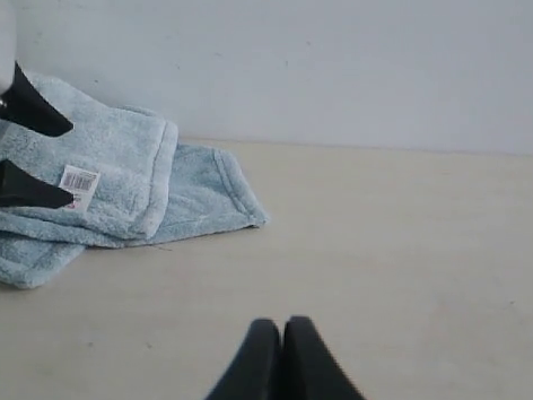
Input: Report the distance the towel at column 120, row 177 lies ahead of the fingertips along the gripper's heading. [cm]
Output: Approximately 38.0 cm
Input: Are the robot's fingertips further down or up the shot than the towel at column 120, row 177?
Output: Down
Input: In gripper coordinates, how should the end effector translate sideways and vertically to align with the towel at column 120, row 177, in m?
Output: Left: 0.144 m; down: 0.074 m
